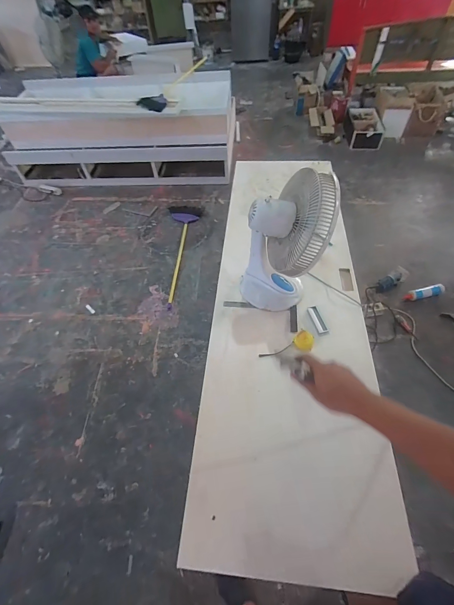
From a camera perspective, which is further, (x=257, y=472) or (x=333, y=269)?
(x=333, y=269)

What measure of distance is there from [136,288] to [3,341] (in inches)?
37.18

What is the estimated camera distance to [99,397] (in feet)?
5.53

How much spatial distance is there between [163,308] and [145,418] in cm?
73.9

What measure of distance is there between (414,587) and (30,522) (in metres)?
1.56

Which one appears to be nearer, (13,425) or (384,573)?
(384,573)

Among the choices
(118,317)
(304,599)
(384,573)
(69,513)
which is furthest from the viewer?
(118,317)

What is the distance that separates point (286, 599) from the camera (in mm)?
1124

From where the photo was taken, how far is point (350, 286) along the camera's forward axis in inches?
51.16

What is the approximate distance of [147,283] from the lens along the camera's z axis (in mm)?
2183

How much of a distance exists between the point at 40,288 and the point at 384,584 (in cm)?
253.9

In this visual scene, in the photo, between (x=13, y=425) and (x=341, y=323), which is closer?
(x=341, y=323)

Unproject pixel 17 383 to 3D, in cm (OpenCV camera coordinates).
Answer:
(-125.7, 48.6, 173.0)

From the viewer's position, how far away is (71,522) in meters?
1.34

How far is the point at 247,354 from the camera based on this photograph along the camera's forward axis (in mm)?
1111

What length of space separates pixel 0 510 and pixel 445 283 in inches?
119.85

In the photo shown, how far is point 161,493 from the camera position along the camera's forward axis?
137.2 centimetres

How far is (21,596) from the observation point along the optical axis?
118.1 cm

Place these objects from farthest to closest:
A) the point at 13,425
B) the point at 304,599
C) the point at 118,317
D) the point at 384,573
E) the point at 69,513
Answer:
1. the point at 118,317
2. the point at 13,425
3. the point at 69,513
4. the point at 304,599
5. the point at 384,573

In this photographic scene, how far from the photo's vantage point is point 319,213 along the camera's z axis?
839 mm

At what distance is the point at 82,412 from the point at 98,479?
1.225 feet

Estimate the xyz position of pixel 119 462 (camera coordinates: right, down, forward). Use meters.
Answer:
(-0.547, 0.812, 1.461)

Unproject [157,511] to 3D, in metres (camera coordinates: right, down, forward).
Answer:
(-0.321, 0.970, 1.334)
